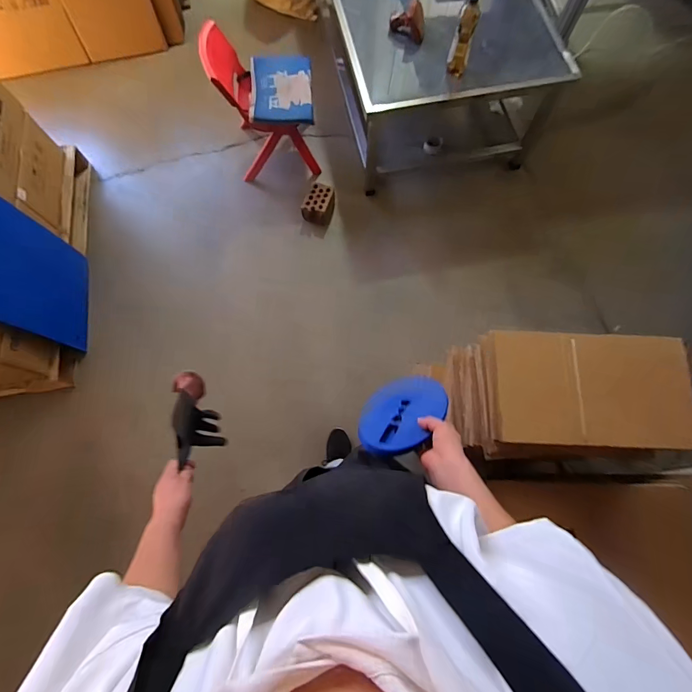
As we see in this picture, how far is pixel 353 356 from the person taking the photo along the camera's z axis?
2.009m

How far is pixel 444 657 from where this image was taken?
0.693 feet

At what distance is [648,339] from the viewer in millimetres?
888

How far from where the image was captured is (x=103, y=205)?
175.2 cm

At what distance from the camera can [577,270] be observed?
4.743 feet

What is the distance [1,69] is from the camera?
73.99 inches

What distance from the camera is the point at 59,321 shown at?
1405 millimetres

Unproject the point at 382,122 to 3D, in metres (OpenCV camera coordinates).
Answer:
(0.172, -1.064, 1.762)

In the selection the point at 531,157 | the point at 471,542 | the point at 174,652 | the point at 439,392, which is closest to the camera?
the point at 174,652

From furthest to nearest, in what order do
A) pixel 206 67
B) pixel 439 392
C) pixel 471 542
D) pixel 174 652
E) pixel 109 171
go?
pixel 109 171
pixel 206 67
pixel 439 392
pixel 471 542
pixel 174 652

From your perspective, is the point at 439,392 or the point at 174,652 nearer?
the point at 174,652

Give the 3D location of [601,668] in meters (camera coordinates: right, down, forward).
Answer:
(0.139, 0.175, 0.201)

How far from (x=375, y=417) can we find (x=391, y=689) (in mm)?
537

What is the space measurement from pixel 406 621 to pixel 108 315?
1.944m

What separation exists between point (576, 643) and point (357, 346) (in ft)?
5.886

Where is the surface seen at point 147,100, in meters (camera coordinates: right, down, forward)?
(-0.944, -1.171, 1.763)

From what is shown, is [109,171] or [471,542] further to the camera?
[109,171]

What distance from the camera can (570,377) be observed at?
2.668 feet

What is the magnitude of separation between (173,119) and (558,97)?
5.630ft

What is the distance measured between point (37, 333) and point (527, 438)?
1582mm

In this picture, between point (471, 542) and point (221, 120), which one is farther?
point (221, 120)

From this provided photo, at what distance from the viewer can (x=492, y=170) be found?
1712mm

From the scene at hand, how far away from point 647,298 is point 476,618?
1.593 metres
